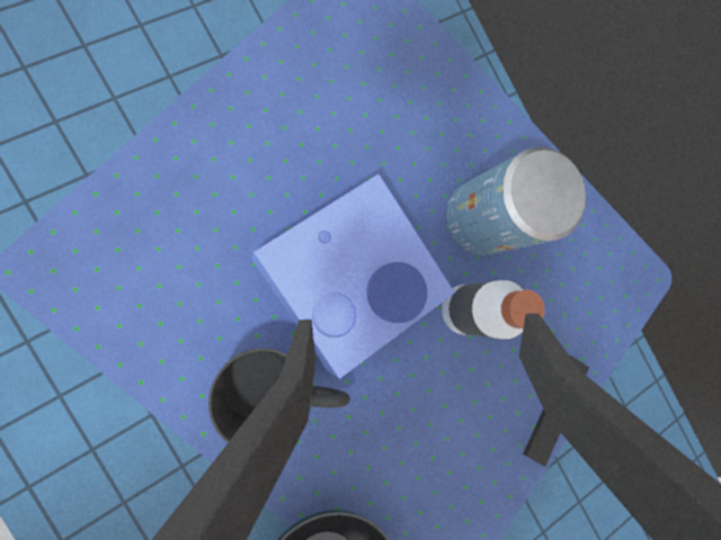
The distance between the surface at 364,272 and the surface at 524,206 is 13.3 cm.
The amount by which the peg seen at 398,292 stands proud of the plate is 0.8 cm.
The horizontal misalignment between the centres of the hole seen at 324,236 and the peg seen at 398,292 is 7.4 cm.
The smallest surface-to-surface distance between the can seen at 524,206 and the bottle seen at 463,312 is 3.0 cm.
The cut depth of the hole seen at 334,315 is 0.6 cm.
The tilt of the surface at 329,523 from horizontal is 33°.
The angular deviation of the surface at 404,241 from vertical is 90°.
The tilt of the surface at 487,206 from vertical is 0°.
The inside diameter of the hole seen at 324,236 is 1.1 cm.
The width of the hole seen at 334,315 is 3.6 cm.
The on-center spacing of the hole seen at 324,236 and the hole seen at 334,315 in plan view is 6.3 cm.
